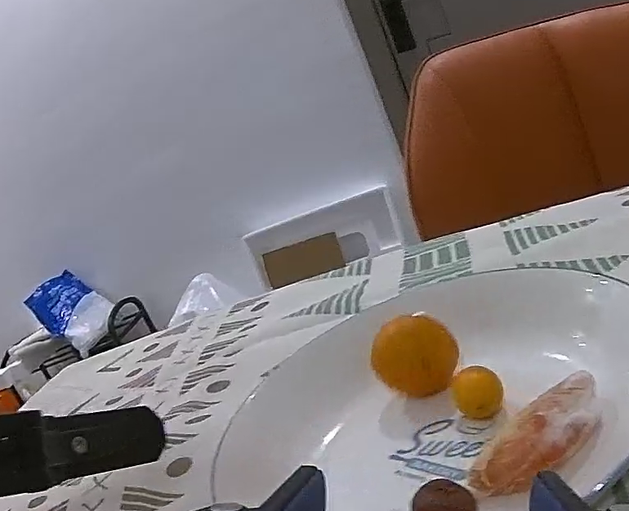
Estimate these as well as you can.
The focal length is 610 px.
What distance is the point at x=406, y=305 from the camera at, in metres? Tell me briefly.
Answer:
About 0.33 meters.
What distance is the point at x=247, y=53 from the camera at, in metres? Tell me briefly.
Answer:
About 1.70 meters.
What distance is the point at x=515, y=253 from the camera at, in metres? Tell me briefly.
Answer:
About 0.42 meters.
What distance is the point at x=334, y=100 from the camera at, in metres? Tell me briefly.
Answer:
About 1.70 meters.
